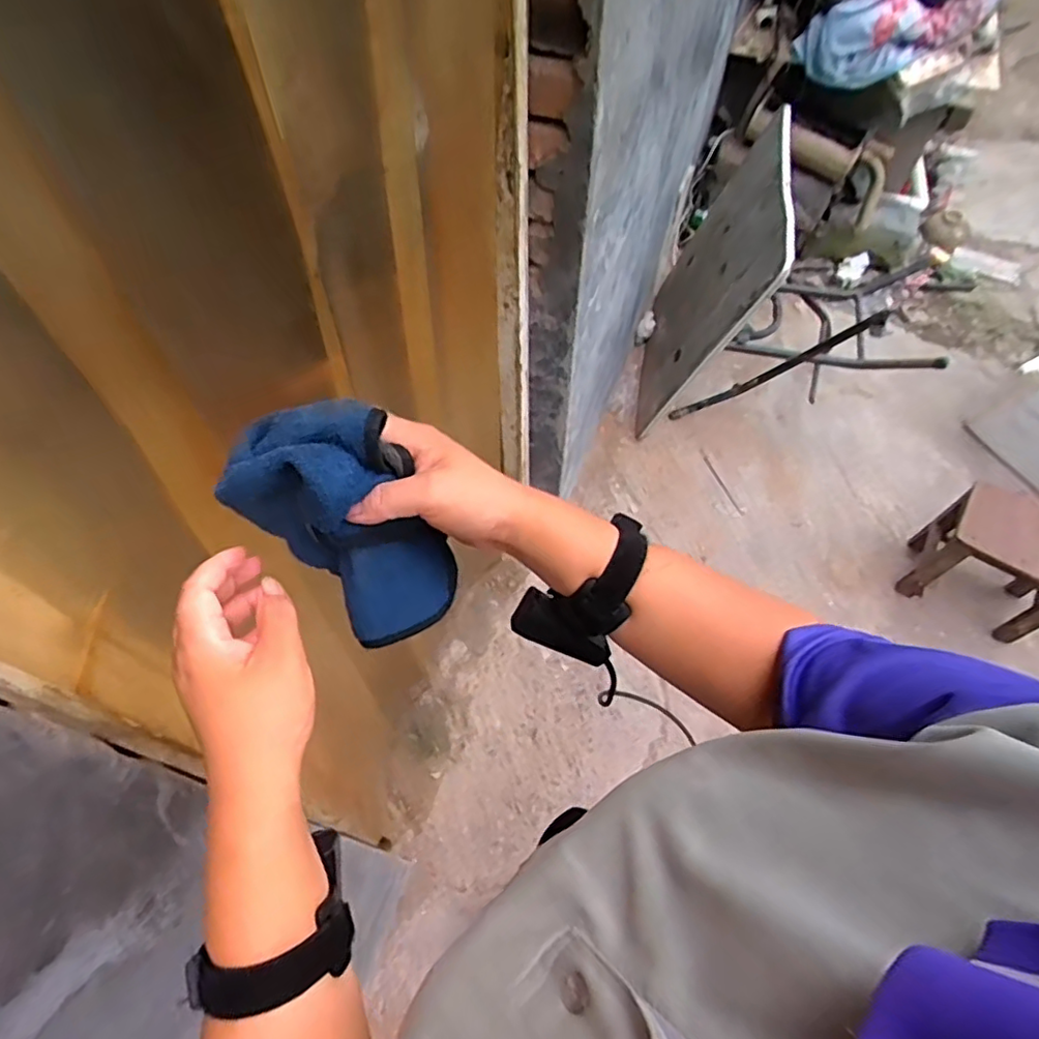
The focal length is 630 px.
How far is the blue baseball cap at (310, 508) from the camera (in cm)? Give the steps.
Edges: (257, 420), (447, 612)
Actual span: about 16.8 cm
Span in pixels = sqrt((447 - 257)^2 + (612 - 420)^2) = 270 px
Depth = focal length * actual span / span in pixels = 630 * 16.8 / 270 = 39.2 cm
